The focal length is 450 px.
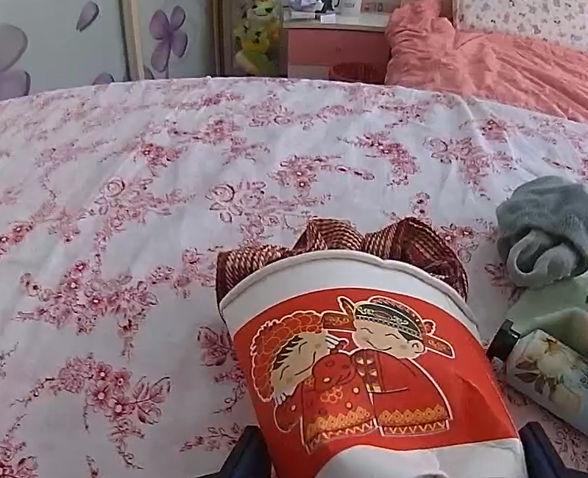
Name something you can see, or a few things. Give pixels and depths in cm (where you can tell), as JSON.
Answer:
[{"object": "brown woven ribbon", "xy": [352, 240]}, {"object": "flowered bottle", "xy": [581, 391], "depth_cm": 13.0}, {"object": "grey sock", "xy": [552, 229], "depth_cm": 17.9}, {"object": "crushed paper cup", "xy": [376, 405], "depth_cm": 9.0}, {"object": "floral tablecloth", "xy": [28, 279], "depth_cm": 21.6}]

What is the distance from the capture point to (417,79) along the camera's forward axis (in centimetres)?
119.0

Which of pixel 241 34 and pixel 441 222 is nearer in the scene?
pixel 441 222

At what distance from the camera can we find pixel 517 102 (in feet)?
3.50

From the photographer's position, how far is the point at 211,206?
251mm

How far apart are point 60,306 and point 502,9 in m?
1.97

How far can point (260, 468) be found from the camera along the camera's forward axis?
0.10 meters

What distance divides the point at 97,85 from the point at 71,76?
2.995 feet

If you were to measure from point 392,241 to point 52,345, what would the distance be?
15.8 centimetres

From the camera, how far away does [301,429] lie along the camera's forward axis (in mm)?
89

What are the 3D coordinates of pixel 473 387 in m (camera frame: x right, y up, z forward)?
(0.041, -0.034, 0.096)

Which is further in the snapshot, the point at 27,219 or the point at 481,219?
the point at 27,219

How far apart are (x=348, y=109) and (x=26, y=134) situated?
0.30 meters

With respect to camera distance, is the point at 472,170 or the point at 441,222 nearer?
the point at 441,222

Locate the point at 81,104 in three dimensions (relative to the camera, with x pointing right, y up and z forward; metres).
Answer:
(-0.218, 0.139, 0.409)

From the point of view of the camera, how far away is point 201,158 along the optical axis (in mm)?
296

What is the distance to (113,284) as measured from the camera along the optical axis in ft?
0.68

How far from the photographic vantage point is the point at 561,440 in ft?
0.44
